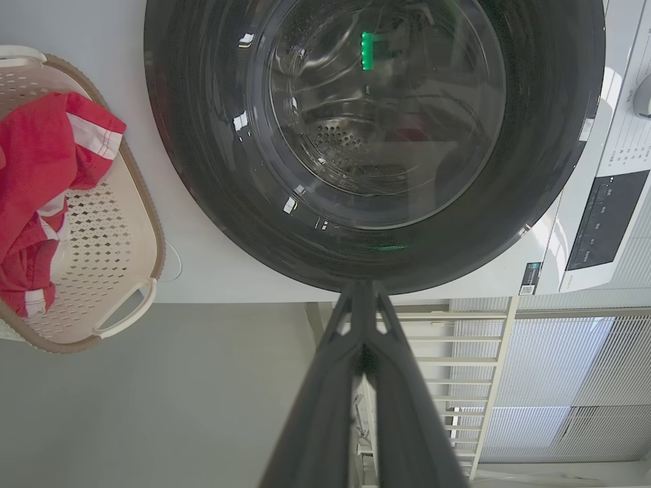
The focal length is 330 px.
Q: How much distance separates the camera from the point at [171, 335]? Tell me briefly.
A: Roughly 757 mm from the viewpoint.
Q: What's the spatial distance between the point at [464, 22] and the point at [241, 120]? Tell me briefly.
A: roughly 272 mm
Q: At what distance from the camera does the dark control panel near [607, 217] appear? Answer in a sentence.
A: The depth is 431 mm.
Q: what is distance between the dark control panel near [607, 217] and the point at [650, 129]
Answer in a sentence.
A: It's about 127 mm.
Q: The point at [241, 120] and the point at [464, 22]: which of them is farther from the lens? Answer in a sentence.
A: The farther one is the point at [241, 120].
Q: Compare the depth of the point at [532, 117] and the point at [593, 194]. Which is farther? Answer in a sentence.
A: My answer is the point at [593, 194].
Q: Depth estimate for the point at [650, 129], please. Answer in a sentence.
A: It's roughly 364 mm from the lens.
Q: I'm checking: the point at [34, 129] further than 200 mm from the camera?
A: Yes.
